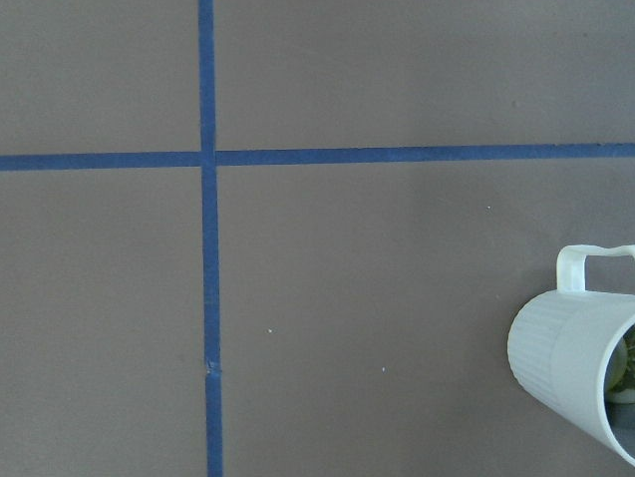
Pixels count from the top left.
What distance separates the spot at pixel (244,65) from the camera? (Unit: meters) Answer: The spot at pixel (244,65) sits about 0.301 meters away.
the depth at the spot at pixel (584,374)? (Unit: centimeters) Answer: 22.3 centimeters.
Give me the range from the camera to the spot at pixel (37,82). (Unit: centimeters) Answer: Around 29.1 centimeters.
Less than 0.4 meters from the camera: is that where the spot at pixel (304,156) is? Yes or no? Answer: yes
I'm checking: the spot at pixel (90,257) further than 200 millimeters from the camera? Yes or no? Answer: yes
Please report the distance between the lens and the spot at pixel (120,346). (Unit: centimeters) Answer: It's 28.9 centimeters away.
